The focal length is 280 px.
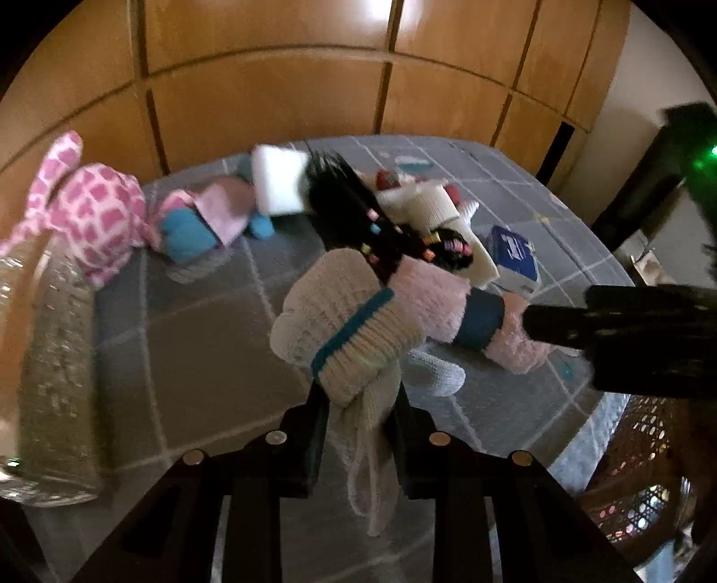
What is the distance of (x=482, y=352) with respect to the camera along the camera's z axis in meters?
0.194

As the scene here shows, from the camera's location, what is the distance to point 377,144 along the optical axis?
1.259 ft

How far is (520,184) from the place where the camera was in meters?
0.403

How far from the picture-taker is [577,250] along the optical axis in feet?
1.042

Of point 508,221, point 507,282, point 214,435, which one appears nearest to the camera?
point 214,435

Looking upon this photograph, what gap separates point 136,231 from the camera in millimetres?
184

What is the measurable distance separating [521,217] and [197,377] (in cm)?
42.6

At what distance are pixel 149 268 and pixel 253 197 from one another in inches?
4.67

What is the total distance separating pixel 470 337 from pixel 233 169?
0.334 metres

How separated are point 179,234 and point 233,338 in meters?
0.105

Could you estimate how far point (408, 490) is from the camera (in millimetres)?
65

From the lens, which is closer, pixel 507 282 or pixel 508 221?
pixel 507 282

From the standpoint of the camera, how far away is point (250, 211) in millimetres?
221

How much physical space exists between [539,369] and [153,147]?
0.540 meters

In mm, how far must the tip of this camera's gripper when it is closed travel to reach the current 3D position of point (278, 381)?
60

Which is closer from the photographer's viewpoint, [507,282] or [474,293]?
[474,293]

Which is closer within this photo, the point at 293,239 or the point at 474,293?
the point at 474,293

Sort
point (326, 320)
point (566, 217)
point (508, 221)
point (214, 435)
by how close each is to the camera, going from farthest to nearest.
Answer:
point (566, 217) > point (508, 221) > point (214, 435) > point (326, 320)

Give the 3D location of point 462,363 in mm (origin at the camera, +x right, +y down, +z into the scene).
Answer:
(77, 37, 187)

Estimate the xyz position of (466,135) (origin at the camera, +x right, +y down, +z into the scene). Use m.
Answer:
(0.268, -0.433, 0.530)

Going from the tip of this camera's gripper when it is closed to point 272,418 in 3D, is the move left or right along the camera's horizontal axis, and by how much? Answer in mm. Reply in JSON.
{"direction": "left", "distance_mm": 50}

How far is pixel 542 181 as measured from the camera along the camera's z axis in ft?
2.601

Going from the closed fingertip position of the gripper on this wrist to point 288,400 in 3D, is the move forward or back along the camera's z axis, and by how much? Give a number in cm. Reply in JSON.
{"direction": "forward", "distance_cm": 2.8}

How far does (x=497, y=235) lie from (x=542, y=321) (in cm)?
16.5

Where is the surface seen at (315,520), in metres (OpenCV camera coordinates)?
(-0.023, 0.115, 0.119)

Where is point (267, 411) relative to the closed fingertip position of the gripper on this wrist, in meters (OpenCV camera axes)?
(-0.053, 0.025, 0.023)

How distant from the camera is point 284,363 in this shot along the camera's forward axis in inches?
6.80
